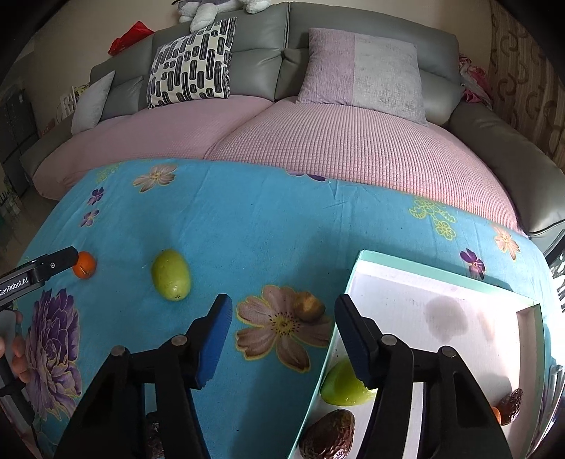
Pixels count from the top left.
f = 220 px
Input: Is it the case that the green fruit located at (x=340, y=388) lies farther from the camera than the small brown fruit located at (x=309, y=306)? True or false?
Output: false
Input: Find out if pixel (x=127, y=287) is farther than 30 centimetres from the camera
True or false?
Output: false
Input: How much distance separates the camera from pixel (x=422, y=212)? A rough figure will do. Answer in a sentence.
Output: The depth of pixel (x=422, y=212) is 25 centimetres.
Input: Which is closer to the camera if you compare pixel (x=355, y=419) and pixel (x=113, y=312)? Answer in a sentence.
Output: Looking at pixel (x=355, y=419) and pixel (x=113, y=312), what sits nearer the lens is pixel (x=355, y=419).
Input: Tell me if pixel (x=266, y=177) is beyond 20 centimetres from the camera. True or false?
Output: true
Input: i need the depth for pixel (x=251, y=108)
A rough figure will do. Answer in a sentence.
Output: Measured from the camera, pixel (x=251, y=108) is 64 centimetres away.
Input: Work out how far pixel (x=174, y=332) is from the camera's viewpoint. A rough figure will do. Answer in a sentence.
Output: Pixel (x=174, y=332) has a depth from the camera of 16 centimetres.
